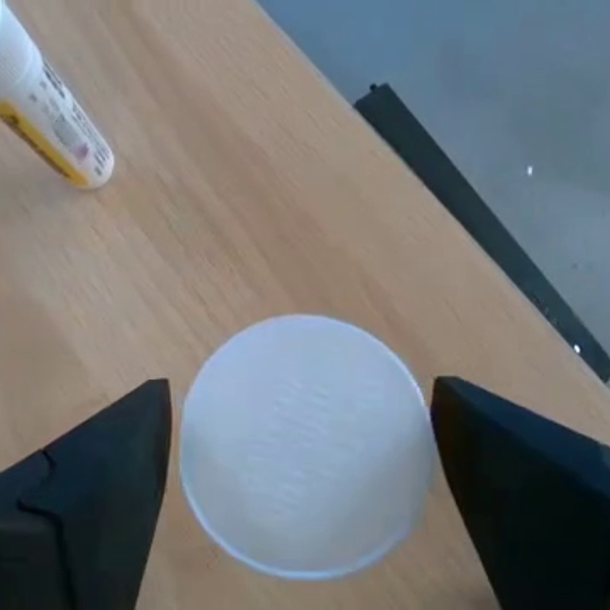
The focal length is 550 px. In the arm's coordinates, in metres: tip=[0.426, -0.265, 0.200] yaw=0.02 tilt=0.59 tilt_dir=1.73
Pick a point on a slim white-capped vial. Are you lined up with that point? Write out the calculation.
Slim white-capped vial: at (17, 83)
Going straight down, the gripper lands at: (309, 399)
Offset right in the image ≈ -0.063 m
Offset up in the image ≈ 0.068 m
Image right, in the arm's axes = (cos(yaw), sin(yaw)) = (cos(0.02), sin(0.02)) = (1.000, 0.020)
Image up, in the arm's axes = (-sin(yaw), cos(yaw)) = (-0.020, 1.000)
Move = offset right × image right + offset up × image up = -0.063 × (1.000, 0.020) + 0.068 × (-0.020, 1.000) = (-0.064, 0.067) m
Target = tip + move = (0.426, -0.265) + (-0.064, 0.067) = (0.362, -0.198) m
Distance to move = √((-0.064)² + 0.067²) = 0.093 m
Lined up (within 0.02 m)? 0.093 ≥ 0.02, so no
